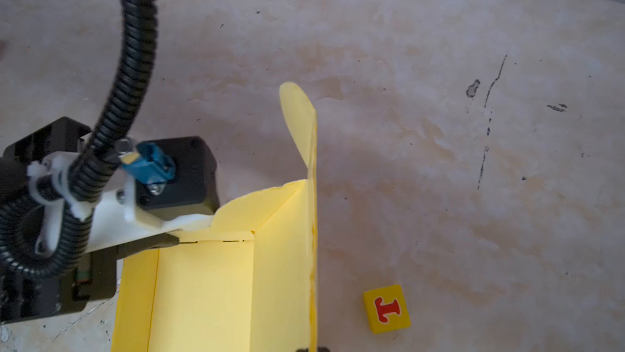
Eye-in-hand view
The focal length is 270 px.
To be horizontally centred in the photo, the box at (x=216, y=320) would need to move right.
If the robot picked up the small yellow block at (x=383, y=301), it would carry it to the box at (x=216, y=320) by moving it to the left in the frame.
